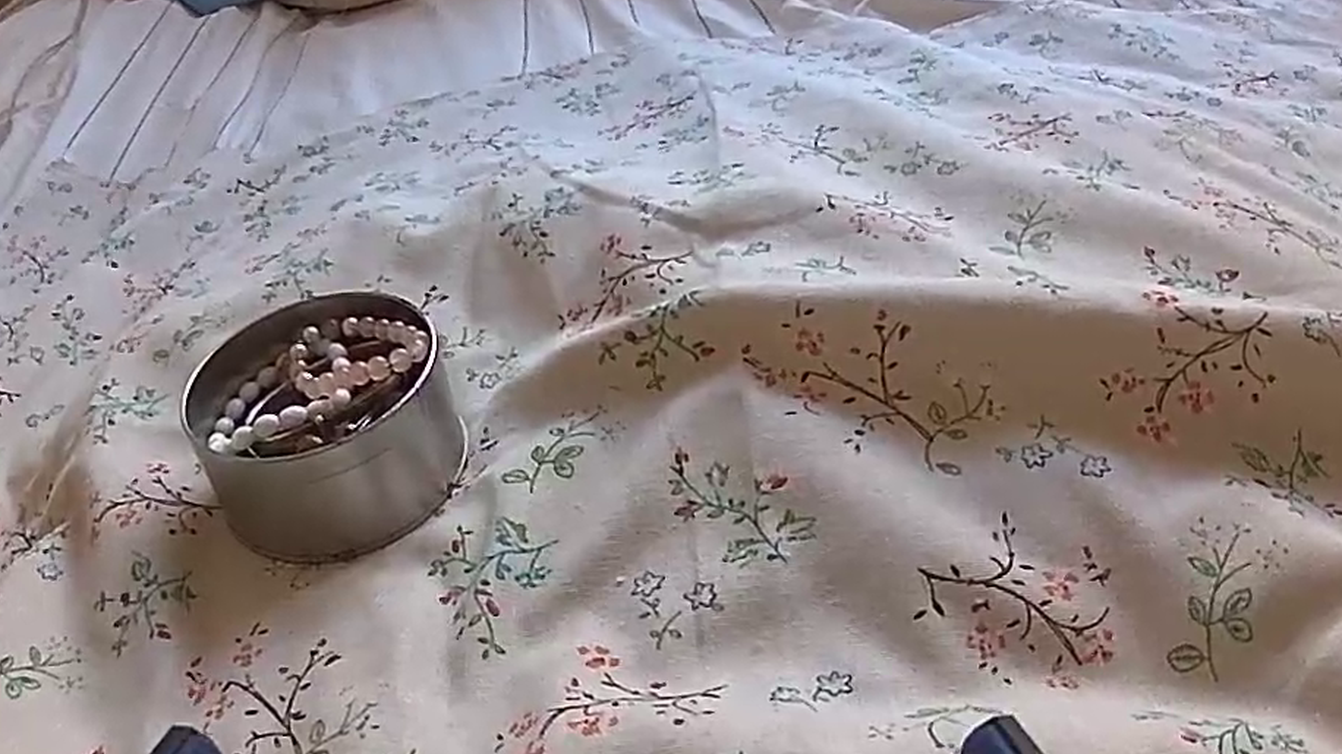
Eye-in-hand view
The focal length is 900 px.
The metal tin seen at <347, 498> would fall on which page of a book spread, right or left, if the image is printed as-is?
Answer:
left
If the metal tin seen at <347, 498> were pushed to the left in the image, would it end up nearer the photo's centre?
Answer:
no
